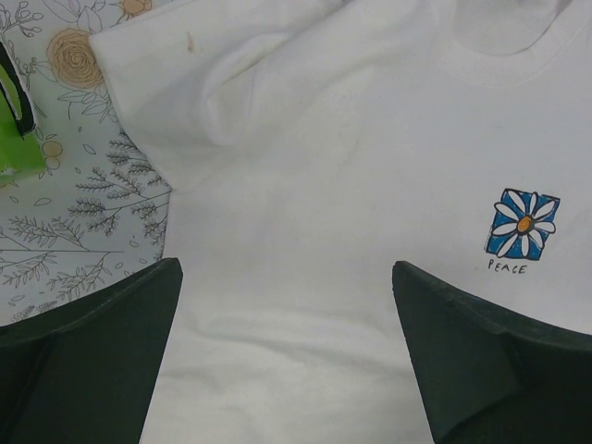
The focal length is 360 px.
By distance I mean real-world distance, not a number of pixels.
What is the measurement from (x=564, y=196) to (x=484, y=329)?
15.27 inches

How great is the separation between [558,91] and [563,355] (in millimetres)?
393

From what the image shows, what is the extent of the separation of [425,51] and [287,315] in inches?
9.93

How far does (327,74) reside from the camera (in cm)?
26.2

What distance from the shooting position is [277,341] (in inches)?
12.79

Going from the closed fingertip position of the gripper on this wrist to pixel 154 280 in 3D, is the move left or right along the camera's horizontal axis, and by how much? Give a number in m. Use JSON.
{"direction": "left", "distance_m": 0.044}

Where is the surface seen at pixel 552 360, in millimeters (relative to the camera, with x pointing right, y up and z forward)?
(44, -23, 60)

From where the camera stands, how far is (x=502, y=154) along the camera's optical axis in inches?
13.68

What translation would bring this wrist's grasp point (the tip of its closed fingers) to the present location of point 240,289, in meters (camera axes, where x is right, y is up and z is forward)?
(-0.039, -0.037, 0.158)

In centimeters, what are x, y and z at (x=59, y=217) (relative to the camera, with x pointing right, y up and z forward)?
(-16.9, 0.6, 26.5)

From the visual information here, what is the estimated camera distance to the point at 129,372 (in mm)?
104

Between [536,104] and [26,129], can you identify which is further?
[536,104]

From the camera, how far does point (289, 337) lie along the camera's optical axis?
32.7 centimetres

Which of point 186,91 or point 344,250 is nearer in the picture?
point 186,91

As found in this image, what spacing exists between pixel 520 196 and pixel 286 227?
0.801 ft

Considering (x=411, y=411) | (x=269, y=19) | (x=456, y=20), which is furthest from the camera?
(x=411, y=411)

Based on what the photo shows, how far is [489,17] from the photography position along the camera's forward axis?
1.022 feet

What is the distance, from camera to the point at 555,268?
0.39 metres

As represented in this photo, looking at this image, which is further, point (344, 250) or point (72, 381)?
point (344, 250)

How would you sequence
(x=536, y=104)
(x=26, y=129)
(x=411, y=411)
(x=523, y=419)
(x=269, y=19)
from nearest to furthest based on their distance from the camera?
(x=523, y=419) → (x=26, y=129) → (x=269, y=19) → (x=536, y=104) → (x=411, y=411)

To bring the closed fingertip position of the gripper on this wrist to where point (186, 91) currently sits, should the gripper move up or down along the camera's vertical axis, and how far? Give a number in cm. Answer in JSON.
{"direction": "up", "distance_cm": 10.7}

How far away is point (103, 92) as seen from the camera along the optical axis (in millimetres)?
256

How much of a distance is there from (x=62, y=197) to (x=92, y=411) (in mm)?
224

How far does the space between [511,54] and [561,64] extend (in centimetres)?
5.8

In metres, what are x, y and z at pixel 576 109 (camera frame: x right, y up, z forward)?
(0.288, 0.116, 0.358)

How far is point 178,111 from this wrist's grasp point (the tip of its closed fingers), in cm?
14.9

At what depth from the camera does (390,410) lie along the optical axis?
1.225ft
